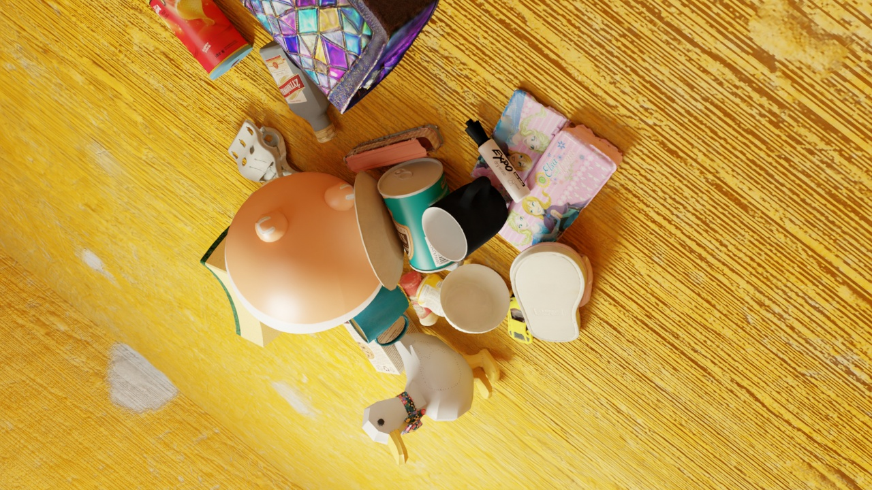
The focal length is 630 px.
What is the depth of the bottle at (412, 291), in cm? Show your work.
Opposite edges: (406, 272), (435, 324)
True span ≈ 11.1 cm
Span in pixels = √((435 - 406)² + (324 - 272)²) = 60 px
Depth = focal length × true span / span in pixels = 630 × 11.1 / 60 = 116.5 cm
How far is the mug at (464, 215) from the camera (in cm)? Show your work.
Opposite edges: (428, 244), (502, 195)
True span ≈ 12.2 cm
Span in pixels = √((502 - 428)² + (244 - 195)²) = 89 px
Depth = focal length × true span / span in pixels = 630 × 12.2 / 89 = 86.4 cm
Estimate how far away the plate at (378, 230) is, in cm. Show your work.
Opposite edges: (355, 176), (398, 282)
True span ≈ 17.6 cm
Span in pixels = √((398 - 355)² + (282 - 176)²) = 114 px
Depth = focal length × true span / span in pixels = 630 × 17.6 / 114 = 97.3 cm
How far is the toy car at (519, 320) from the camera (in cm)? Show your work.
Opposite edges: (510, 298), (530, 343)
True span ≈ 8.3 cm
Span in pixels = √((530 - 510)² + (343 - 298)²) = 49 px
Depth = focal length × true span / span in pixels = 630 × 8.3 / 49 = 106.7 cm
